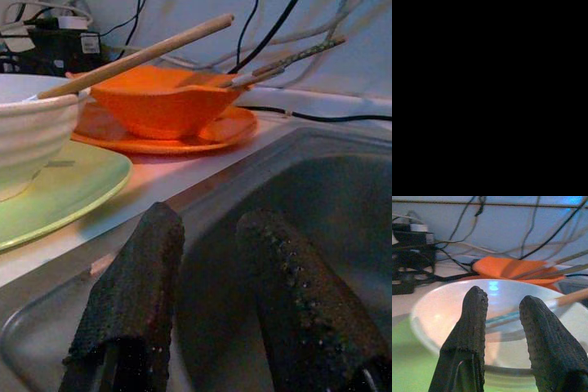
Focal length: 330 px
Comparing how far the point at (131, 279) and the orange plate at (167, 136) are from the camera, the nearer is the point at (131, 279).
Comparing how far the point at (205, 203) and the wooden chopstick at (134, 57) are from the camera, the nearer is the wooden chopstick at (134, 57).
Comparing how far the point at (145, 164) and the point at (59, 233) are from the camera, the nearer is the point at (59, 233).
